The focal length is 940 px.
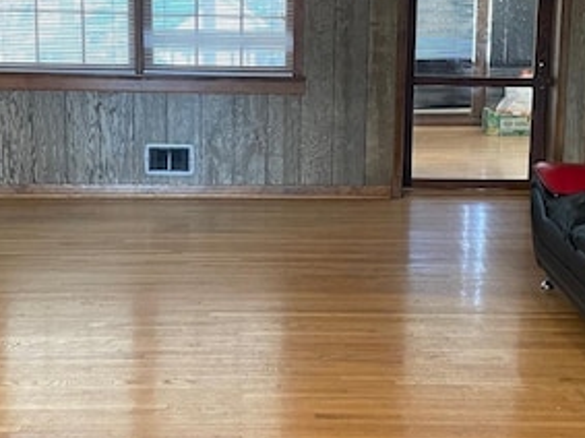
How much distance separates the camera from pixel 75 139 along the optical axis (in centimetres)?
602

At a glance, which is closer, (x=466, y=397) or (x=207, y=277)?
(x=466, y=397)

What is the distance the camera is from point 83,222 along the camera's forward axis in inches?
215

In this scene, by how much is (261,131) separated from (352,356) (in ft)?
8.99

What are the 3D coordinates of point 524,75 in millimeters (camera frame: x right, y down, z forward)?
(1543, -957, 6151)

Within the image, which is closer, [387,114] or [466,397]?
[466,397]

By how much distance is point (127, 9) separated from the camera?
5853mm

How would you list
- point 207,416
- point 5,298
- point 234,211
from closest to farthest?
point 207,416, point 5,298, point 234,211

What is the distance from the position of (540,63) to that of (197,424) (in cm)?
399

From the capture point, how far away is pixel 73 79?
588 cm

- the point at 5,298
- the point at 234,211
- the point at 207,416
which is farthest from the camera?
the point at 234,211

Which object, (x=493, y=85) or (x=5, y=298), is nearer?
(x=5, y=298)

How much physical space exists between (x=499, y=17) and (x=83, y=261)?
10.3ft

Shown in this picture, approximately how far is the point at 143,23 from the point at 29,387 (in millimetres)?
3158

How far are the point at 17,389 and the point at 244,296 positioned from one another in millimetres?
1209

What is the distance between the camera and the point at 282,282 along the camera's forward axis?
14.5ft

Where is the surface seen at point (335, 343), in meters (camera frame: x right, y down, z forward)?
(0.17, 0.48, 3.68)

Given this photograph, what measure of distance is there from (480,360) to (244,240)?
188 cm

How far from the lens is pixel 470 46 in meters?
6.10

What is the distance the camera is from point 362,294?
426 centimetres

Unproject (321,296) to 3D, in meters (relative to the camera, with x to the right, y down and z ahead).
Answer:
(0.13, 0.34, 4.22)

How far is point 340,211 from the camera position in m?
5.79

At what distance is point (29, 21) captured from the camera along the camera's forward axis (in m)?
5.89
